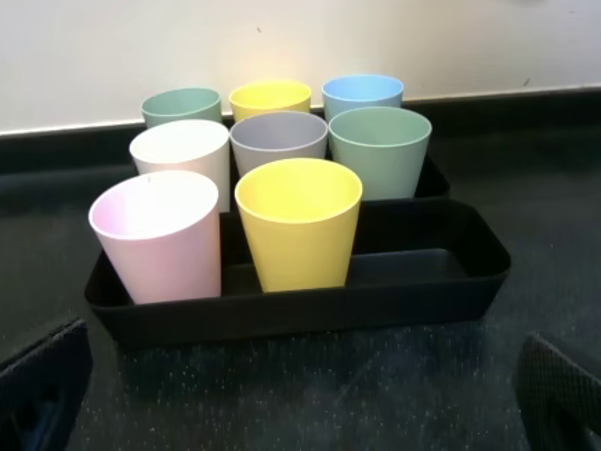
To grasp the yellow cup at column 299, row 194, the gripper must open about 7 cm.
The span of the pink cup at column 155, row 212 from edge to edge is 7 cm.
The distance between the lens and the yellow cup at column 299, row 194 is 31 cm.
